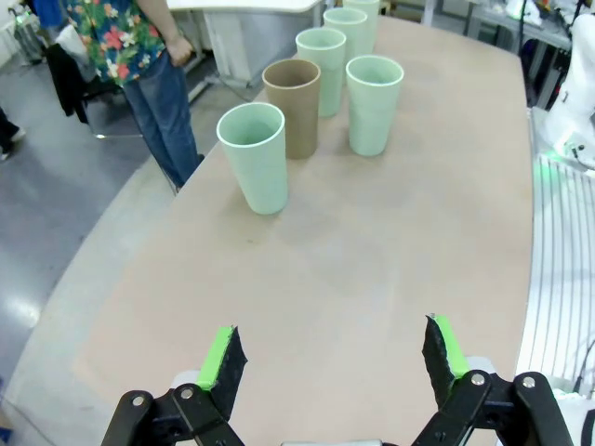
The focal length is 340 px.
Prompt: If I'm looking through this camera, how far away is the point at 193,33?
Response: about 237.8 centimetres

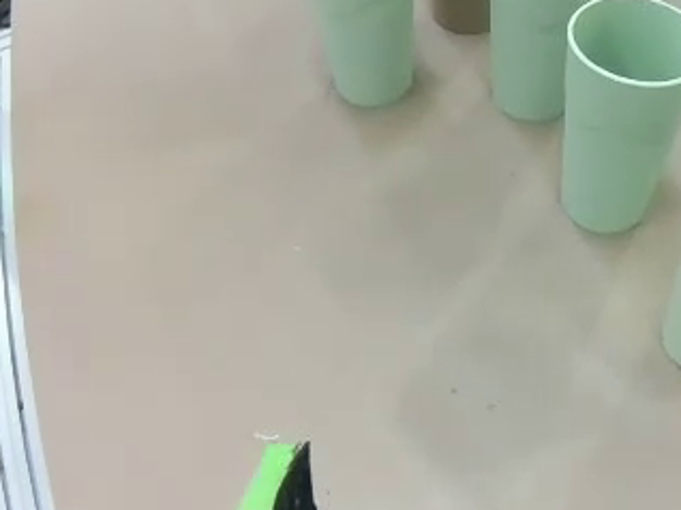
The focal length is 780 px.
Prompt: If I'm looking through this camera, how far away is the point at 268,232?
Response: about 58.0 centimetres

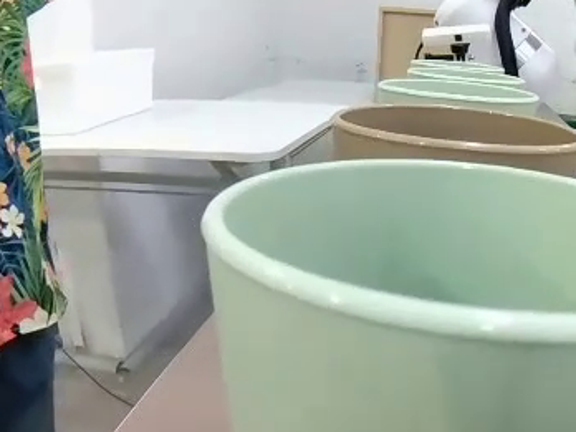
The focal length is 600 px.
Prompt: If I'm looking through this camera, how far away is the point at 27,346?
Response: about 56.1 centimetres

